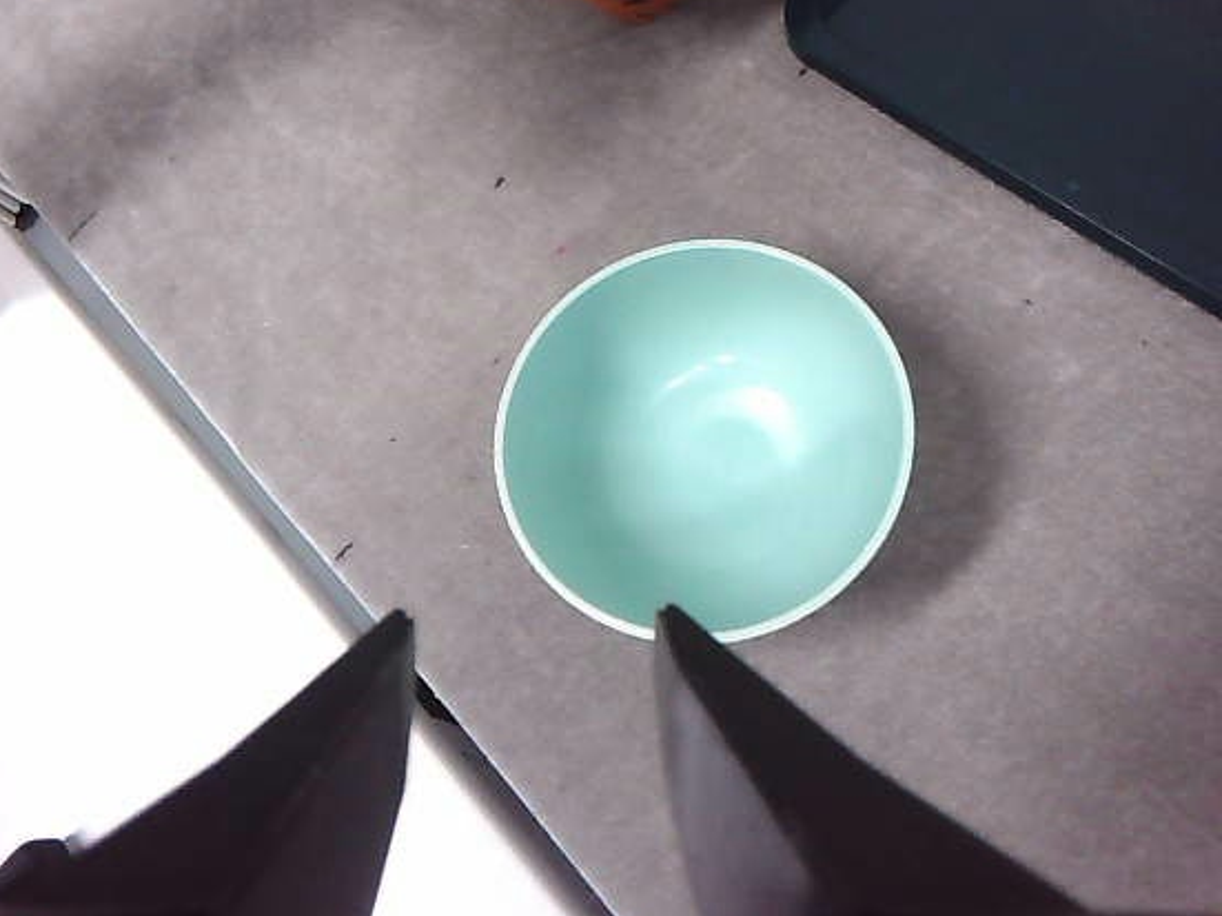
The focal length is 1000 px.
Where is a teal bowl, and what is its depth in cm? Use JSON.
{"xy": [701, 444], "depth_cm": 33.6}
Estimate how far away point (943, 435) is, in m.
0.316
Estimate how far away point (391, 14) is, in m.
0.450
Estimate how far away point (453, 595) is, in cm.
35.4
